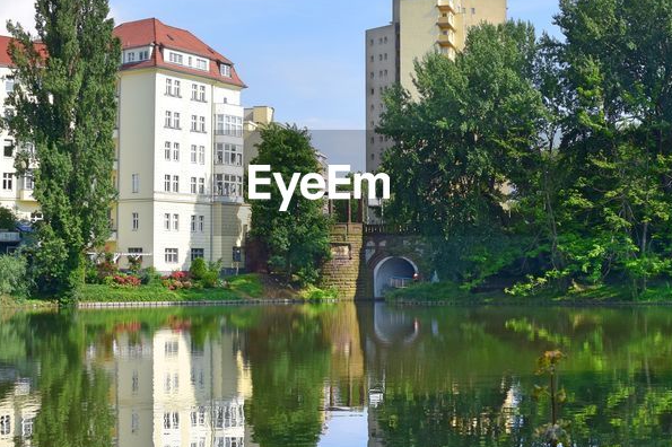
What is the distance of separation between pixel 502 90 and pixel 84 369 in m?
31.0

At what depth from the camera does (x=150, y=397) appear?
17.2 meters

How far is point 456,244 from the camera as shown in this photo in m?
51.4

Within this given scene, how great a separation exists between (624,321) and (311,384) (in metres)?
17.4

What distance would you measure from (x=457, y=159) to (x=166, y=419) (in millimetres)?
36777

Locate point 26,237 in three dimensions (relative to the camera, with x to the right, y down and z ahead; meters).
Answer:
(-15.21, 0.66, 55.05)

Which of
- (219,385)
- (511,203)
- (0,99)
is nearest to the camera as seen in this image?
(219,385)

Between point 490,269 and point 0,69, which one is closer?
point 490,269

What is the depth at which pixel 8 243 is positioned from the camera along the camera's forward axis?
59232 millimetres

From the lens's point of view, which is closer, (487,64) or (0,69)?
(487,64)

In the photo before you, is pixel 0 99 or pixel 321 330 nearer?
pixel 321 330

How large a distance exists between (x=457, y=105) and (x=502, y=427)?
37520mm

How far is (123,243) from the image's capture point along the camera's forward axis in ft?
208

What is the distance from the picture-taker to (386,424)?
1369 centimetres

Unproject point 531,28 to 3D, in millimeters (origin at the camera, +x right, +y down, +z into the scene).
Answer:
(9409, -9383, 51145)

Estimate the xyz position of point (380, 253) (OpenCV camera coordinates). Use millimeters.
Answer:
(2447, 1629, 59213)

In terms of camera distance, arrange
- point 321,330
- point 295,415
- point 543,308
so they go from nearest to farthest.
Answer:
point 295,415, point 321,330, point 543,308

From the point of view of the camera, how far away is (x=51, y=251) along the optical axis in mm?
47219

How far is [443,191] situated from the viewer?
51.2m

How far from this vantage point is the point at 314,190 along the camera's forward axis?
57510mm

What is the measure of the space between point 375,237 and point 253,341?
3035cm

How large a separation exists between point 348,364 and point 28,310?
27.1 meters

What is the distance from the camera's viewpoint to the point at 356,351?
25.4 meters
